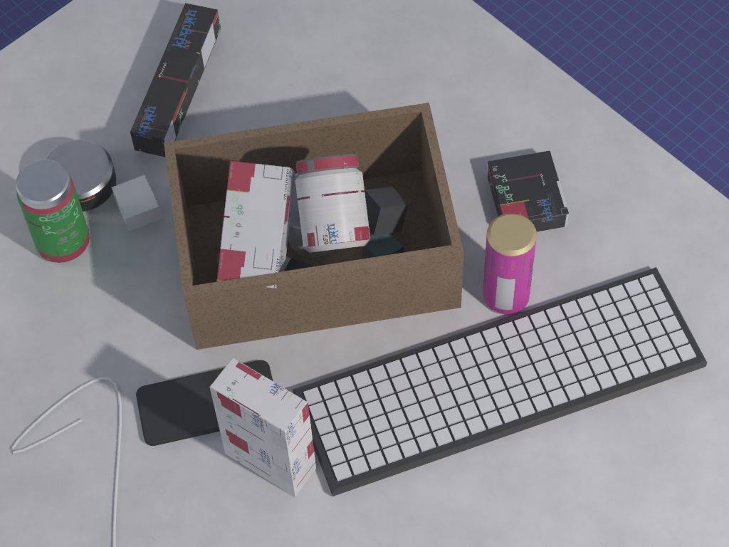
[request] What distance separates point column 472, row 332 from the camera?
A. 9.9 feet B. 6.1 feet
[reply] B
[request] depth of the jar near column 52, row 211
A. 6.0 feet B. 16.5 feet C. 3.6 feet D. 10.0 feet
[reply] A
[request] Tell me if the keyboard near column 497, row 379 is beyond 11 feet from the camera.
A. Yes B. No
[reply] B
